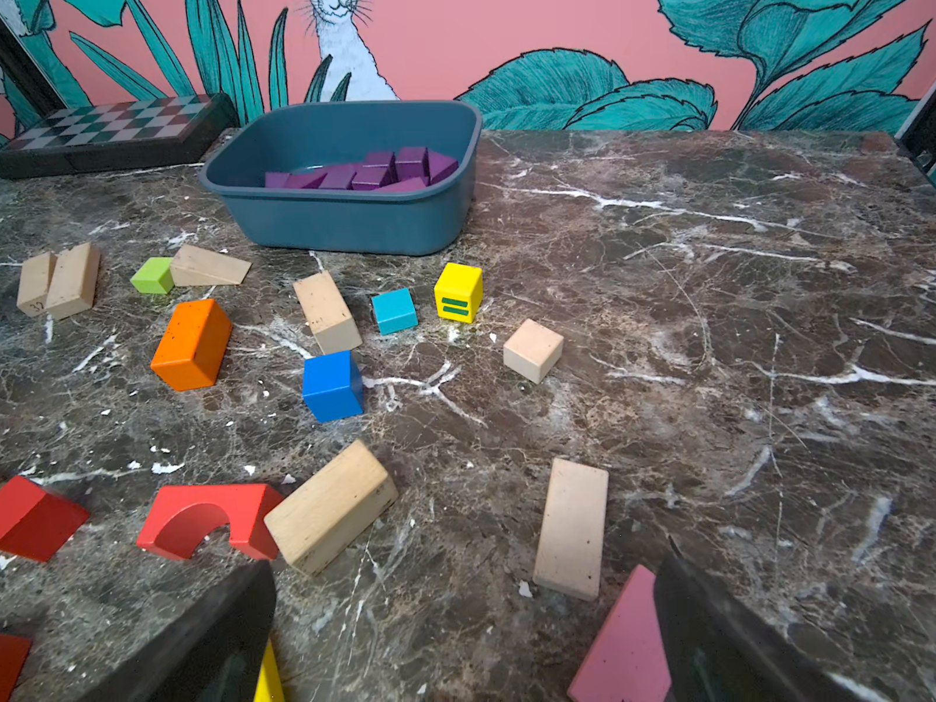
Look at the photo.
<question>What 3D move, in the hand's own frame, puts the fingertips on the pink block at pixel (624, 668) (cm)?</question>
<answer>You'd move 6.8 cm right, 9.0 cm down and 3.0 cm forward.</answer>
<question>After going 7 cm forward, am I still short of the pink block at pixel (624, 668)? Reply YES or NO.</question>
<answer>NO</answer>
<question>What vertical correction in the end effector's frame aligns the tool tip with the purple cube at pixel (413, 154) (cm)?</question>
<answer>It's 8.5 cm up.</answer>
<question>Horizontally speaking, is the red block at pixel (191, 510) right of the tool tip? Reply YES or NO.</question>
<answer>NO</answer>
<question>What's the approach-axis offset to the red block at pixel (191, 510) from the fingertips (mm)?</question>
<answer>Looks like 89 mm.</answer>
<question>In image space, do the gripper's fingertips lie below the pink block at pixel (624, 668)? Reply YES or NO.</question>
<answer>NO.</answer>
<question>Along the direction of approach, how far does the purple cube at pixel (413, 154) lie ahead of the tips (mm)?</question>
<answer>Estimated 389 mm.</answer>
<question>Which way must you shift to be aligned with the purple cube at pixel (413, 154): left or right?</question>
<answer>Should be left.</answer>
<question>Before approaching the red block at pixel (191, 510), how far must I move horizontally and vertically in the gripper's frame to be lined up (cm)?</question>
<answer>The sideways and vertical offset from the gripper's axis to the red block at pixel (191, 510) is 14.1 cm left and 7.0 cm down.</answer>
